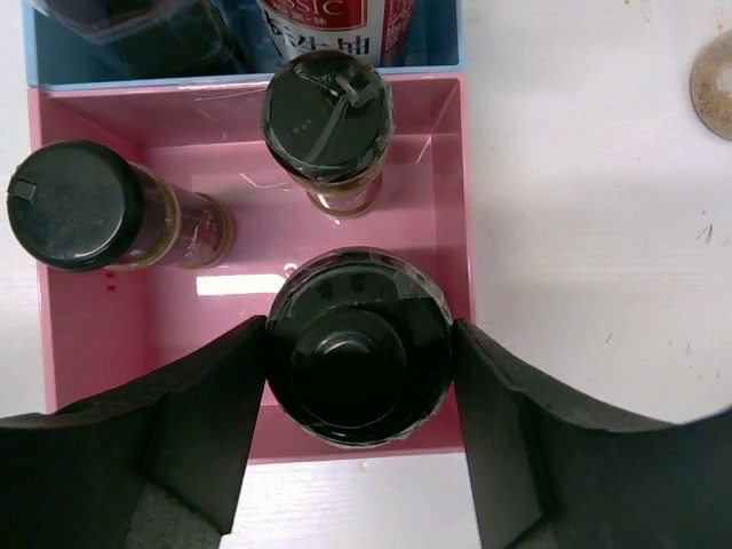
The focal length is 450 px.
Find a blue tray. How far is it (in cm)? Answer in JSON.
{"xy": [62, 62], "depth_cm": 17.8}
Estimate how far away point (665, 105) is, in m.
0.251
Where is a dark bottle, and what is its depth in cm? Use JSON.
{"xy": [359, 323], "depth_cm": 11.5}
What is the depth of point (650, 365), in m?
0.251
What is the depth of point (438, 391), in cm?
12.9
